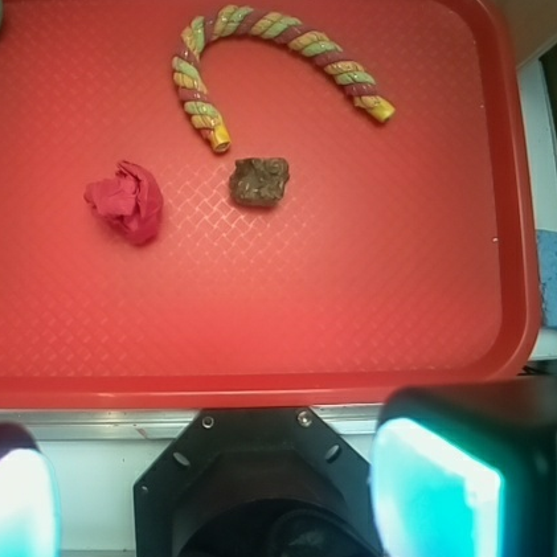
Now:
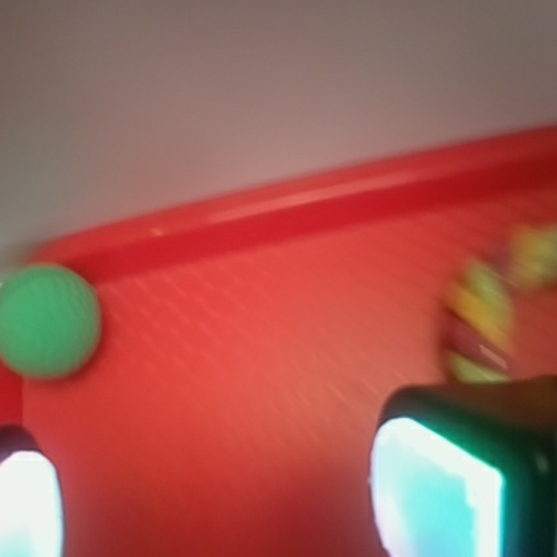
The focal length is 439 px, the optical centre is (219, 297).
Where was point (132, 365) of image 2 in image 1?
[16, 45]
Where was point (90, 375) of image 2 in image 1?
out of view
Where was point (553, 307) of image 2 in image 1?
[233, 48]
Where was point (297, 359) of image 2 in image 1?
[102, 52]
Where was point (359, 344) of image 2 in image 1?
[135, 50]
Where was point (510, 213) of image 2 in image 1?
[233, 1]
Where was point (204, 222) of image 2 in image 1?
out of view
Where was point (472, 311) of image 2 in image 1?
[186, 36]
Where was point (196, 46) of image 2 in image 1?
out of view
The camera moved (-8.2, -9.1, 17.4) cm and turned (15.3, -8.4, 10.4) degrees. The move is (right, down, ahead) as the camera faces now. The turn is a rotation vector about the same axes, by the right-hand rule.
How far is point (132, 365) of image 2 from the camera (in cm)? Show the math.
Match in image 1: (16, 45)
Lens distortion: too large to triangulate
Depth by eye: about 16.4 cm
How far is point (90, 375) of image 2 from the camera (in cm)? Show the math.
Match in image 1: out of view, so can't triangulate
Depth by eye: about 16.6 cm
